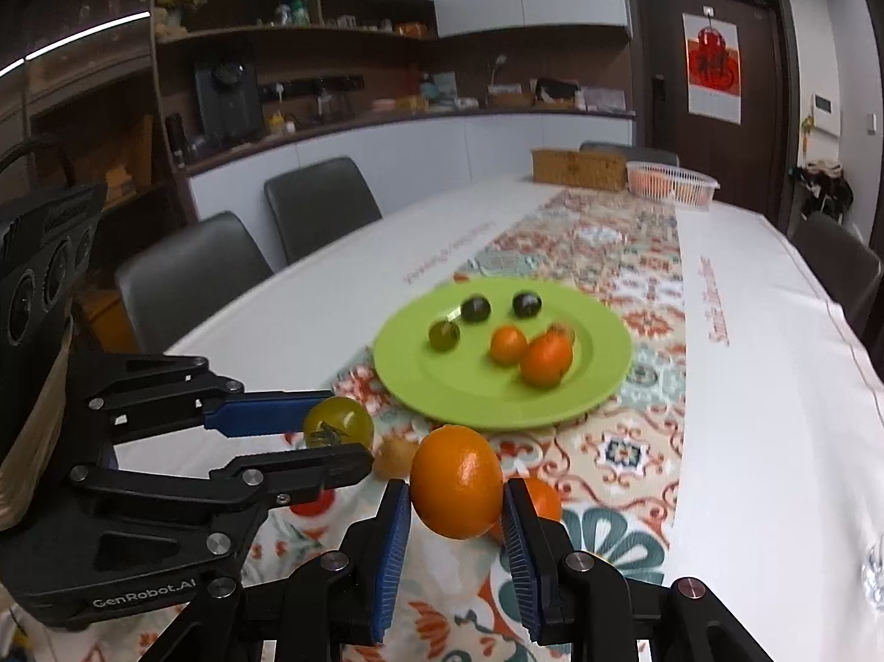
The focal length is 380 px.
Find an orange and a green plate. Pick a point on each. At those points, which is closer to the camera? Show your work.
Orange: pixel (455, 486), depth ≈ 10.7 cm
Green plate: pixel (458, 385), depth ≈ 30.1 cm
Compare the depths: 10.7 < 30.1
Closer: orange
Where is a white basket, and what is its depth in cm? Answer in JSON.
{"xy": [654, 181], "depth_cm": 77.3}
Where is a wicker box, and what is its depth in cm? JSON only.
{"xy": [561, 167], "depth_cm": 89.6}
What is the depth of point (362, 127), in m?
1.169
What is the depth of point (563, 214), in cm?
67.7
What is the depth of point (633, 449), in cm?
23.8
